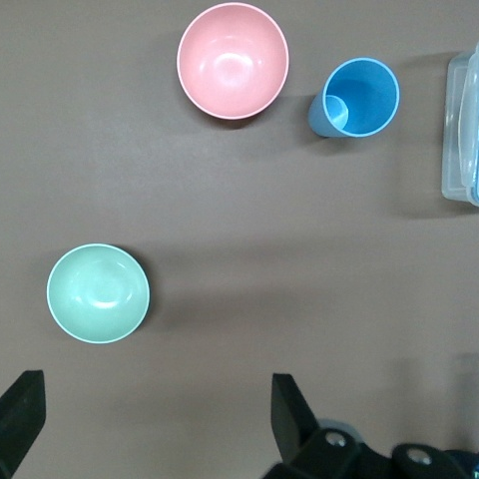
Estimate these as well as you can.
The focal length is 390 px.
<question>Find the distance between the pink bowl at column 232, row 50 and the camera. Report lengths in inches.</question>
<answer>19.7</answer>
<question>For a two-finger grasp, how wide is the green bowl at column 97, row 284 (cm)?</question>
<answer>13.8</answer>
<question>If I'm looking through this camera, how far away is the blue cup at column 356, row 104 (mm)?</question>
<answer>493</answer>
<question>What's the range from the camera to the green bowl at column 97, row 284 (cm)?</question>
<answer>55.8</answer>
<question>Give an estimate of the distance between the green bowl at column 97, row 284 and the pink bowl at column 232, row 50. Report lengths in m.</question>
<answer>0.368</answer>
